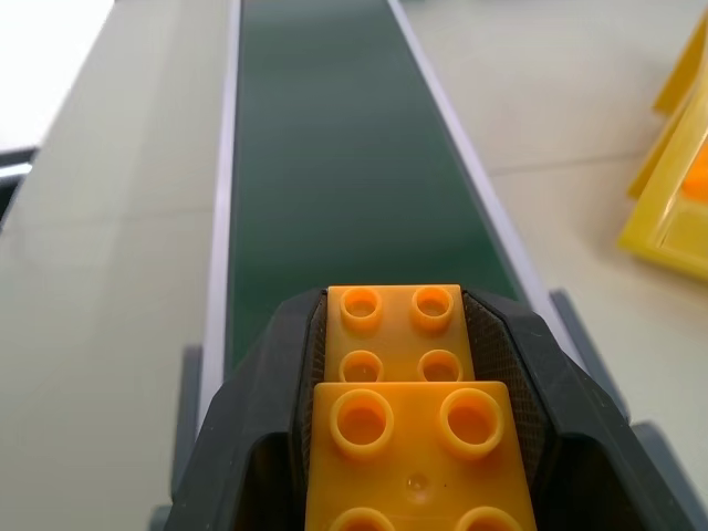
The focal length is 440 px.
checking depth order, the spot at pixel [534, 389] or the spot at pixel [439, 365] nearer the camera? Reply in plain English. Checking the spot at pixel [534, 389] against the spot at pixel [439, 365], the one with less depth is the spot at pixel [534, 389].
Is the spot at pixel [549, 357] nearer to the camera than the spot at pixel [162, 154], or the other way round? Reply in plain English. Of the spot at pixel [162, 154] and the spot at pixel [549, 357], nearest the camera position is the spot at pixel [549, 357].
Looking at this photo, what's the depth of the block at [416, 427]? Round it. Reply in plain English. The depth of the block at [416, 427] is 7cm.
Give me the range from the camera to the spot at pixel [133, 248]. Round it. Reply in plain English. The distance from the camera to the spot at pixel [133, 248] comes out to 25cm.
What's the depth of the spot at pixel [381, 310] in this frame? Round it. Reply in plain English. The spot at pixel [381, 310] sits 9cm from the camera.
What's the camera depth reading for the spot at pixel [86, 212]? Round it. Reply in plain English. Looking through the camera, the spot at pixel [86, 212] is about 27cm away.
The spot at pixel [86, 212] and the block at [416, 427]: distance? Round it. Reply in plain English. Measured in 3D, the distance from the spot at pixel [86, 212] to the block at [416, 427] is 27cm.
